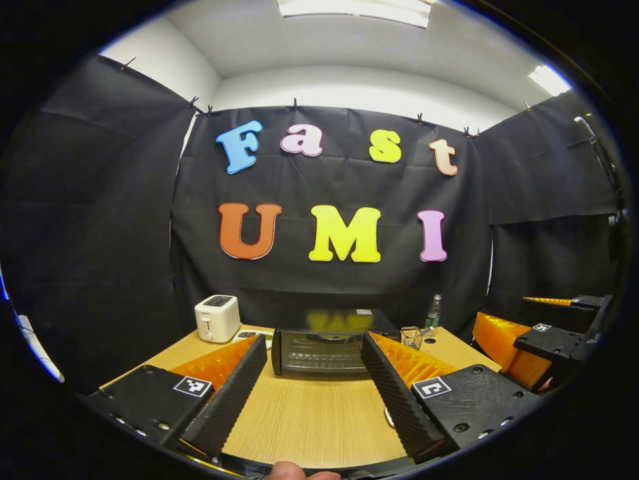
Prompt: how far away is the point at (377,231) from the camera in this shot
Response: 0.997 metres

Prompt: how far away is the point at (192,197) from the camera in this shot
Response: 0.908 metres

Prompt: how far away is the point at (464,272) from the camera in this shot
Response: 0.900 metres

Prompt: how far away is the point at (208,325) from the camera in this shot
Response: 0.602 metres

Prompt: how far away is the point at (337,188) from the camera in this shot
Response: 1.012 metres

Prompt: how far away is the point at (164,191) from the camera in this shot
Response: 0.795 metres

